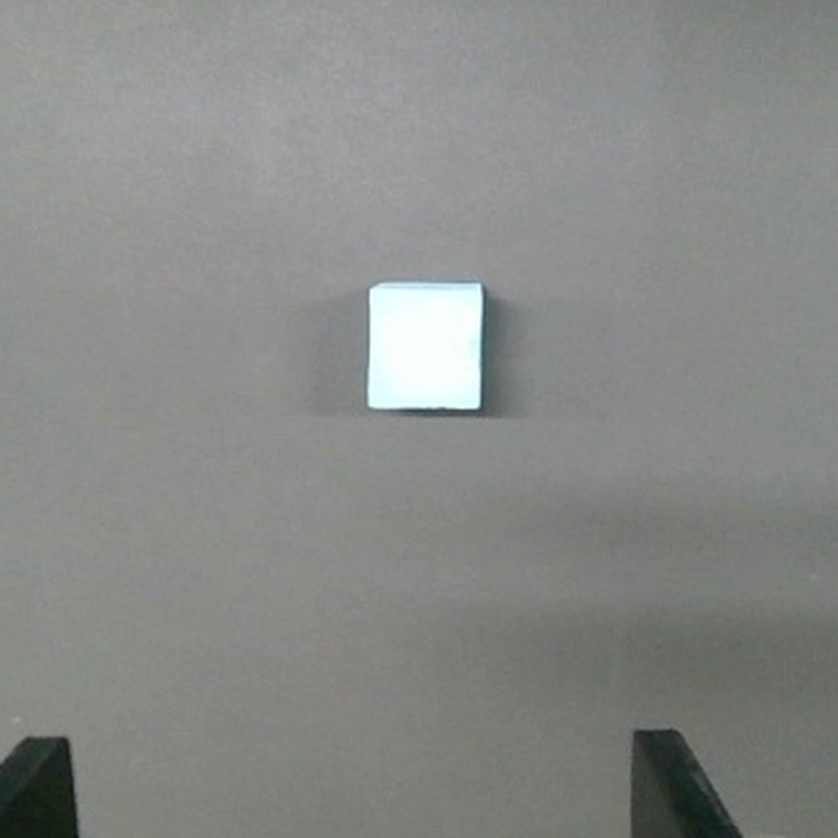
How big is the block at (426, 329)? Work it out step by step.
Physical span ≈ 6.6 cm
Endpoints: (424, 407), (428, 284)
Span in pixels = √((428 - 424)² + (407 - 284)²) = 123 px
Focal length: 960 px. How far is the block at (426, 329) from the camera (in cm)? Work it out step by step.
Depth = focal length × physical span / span in pixels = 960 × 6.6 / 123 = 51.5 cm
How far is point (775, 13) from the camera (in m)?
0.50
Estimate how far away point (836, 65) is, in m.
0.50
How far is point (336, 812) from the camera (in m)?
0.60
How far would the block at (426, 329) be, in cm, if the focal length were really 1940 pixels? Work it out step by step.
Depth = focal length × physical span / span in pixels = 1940 × 6.6 / 123 = 104.1 cm
